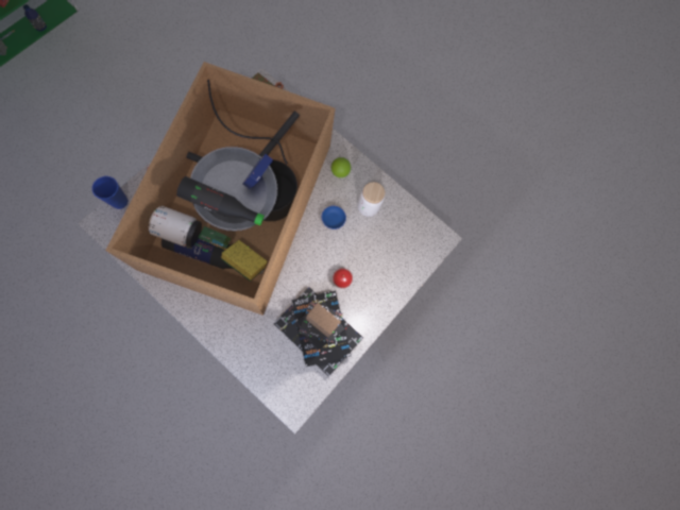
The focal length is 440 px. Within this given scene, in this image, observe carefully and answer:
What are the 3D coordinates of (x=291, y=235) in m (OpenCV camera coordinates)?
(-0.142, -0.058, 1.293)

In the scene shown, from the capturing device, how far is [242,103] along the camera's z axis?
1.38 metres

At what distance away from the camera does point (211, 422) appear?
76.17 inches

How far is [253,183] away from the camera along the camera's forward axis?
119.7 cm

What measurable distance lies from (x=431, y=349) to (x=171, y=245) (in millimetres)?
1336

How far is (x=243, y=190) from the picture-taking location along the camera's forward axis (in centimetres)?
128.0

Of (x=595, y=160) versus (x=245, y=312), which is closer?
(x=245, y=312)

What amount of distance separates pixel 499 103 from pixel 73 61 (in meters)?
2.33

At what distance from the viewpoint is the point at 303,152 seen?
1.45m

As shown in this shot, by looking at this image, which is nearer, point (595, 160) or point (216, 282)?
point (216, 282)

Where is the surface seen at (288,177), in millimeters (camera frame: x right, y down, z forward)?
(-164, -245, 1397)

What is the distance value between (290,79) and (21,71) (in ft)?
4.57

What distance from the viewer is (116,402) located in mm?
1921

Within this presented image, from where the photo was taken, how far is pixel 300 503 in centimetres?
188.3

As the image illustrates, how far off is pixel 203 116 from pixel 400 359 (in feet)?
4.48

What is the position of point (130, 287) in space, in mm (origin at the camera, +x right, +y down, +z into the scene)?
(-980, 151, 2054)

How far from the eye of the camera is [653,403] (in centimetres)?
213.3

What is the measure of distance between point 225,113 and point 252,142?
14.0cm

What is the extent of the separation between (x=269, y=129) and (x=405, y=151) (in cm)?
109.0

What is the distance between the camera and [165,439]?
1.90m
